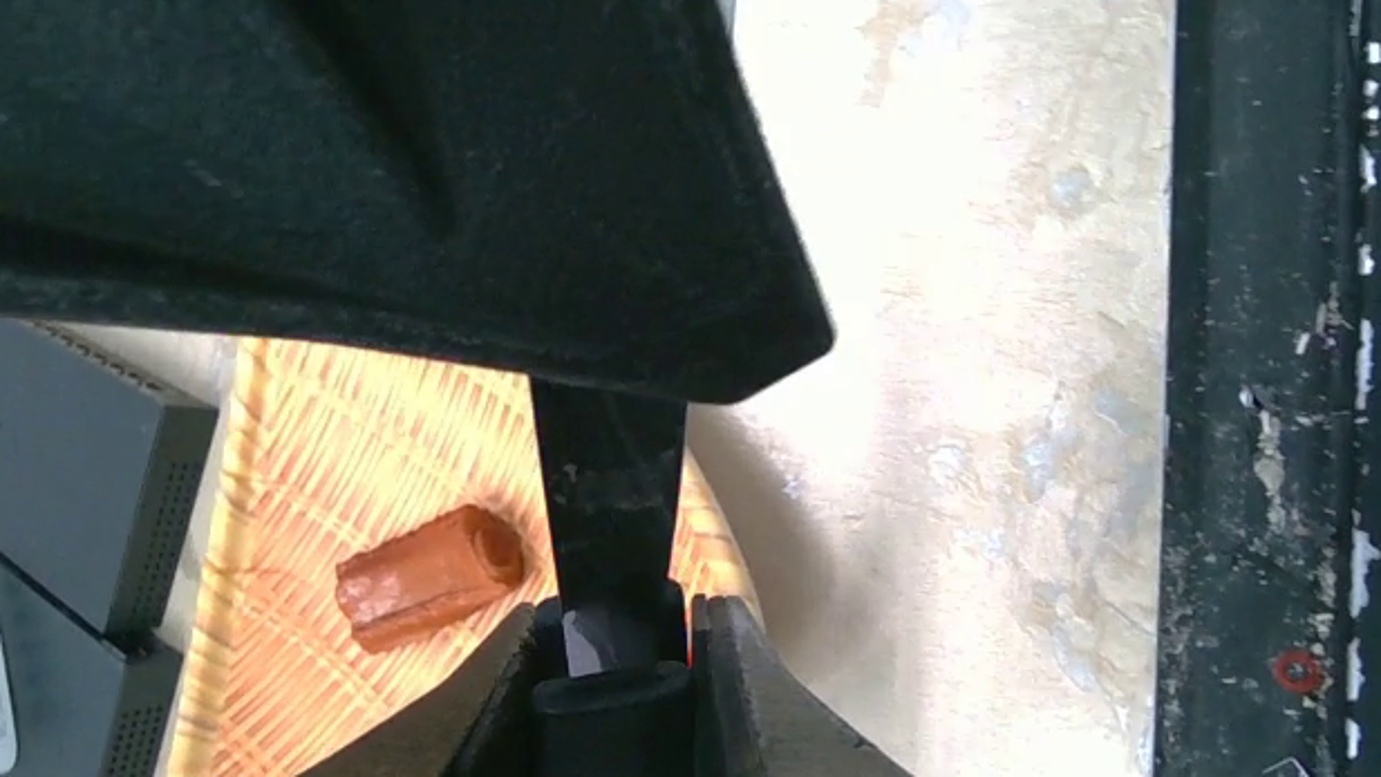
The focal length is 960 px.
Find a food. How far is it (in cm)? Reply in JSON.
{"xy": [419, 581], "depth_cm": 31.3}
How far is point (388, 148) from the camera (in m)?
0.059
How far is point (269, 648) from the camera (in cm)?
34.0
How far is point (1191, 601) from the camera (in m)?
0.228
